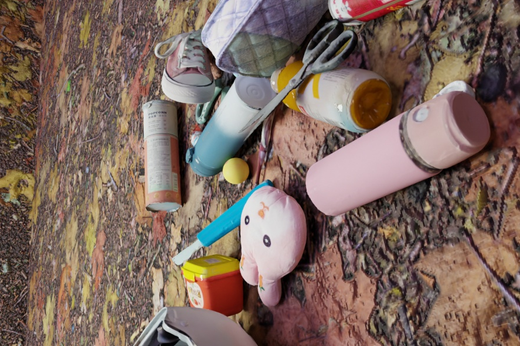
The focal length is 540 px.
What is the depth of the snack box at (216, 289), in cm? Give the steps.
Edge pixels: (185, 284), (242, 284)
True size parallel to the image plane ≈ 8.6 cm
Apparent size = 242 − 185 = 57 px
Distance = focal length × true size ÷ apparent size = 540 × 8.6 ÷ 57 = 81.5 cm
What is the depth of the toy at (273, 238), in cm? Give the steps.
Edge pixels: (272, 186), (272, 306)
True size parallel to the image plane ≈ 15.9 cm
Apparent size = 306 − 186 = 120 px
Distance = focal length × true size ÷ apparent size = 540 × 15.9 ÷ 120 = 71.5 cm
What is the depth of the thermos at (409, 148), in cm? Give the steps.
Edge pixels: (314, 205), (482, 107)
True size parallel to the image plane ≈ 19.4 cm
Apparent size = √((482 − 314)² + (205 − 107)²) = 194 px
Distance = focal length × true size ÷ apparent size = 540 × 19.4 ÷ 194 = 54.0 cm
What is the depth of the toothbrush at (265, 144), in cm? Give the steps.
Edge pixels: (271, 112), (257, 184)
True size parallel to the image plane ≈ 10.7 cm
Apparent size = √((271 − 257)² + (184 − 112)²) = 73 px
Distance = focal length × true size ÷ apparent size = 540 × 10.7 ÷ 73 = 79.2 cm
